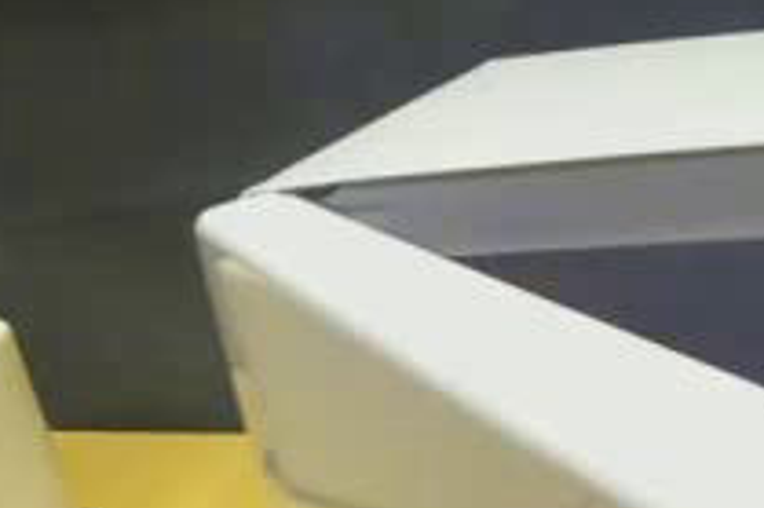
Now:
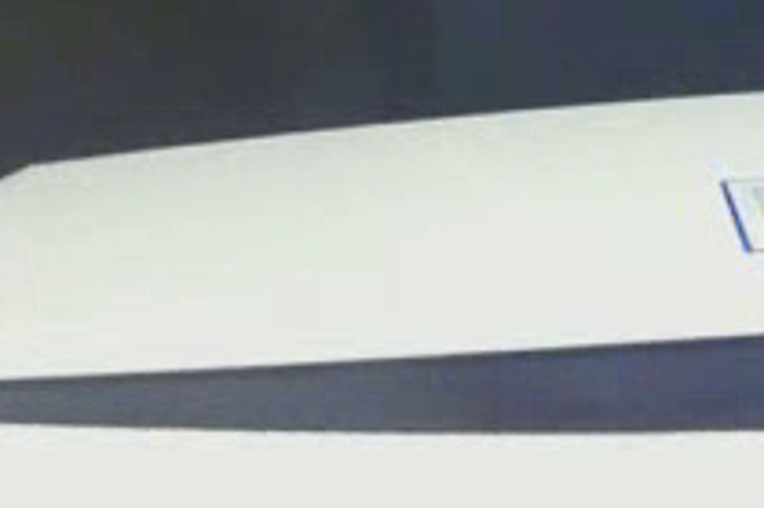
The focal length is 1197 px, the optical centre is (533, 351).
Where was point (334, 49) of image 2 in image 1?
out of view
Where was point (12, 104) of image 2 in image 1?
[424, 26]
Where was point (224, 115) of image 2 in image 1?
[618, 36]
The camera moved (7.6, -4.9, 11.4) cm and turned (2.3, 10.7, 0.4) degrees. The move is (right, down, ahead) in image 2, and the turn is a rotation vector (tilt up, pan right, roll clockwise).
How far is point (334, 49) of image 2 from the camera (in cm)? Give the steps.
In image 1: out of view, so can't triangulate
Estimated depth ~ 57.3 cm
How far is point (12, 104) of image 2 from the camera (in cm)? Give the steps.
In image 1: (424, 26)
Lens distortion: too large to triangulate
Estimated depth ~ 58.5 cm
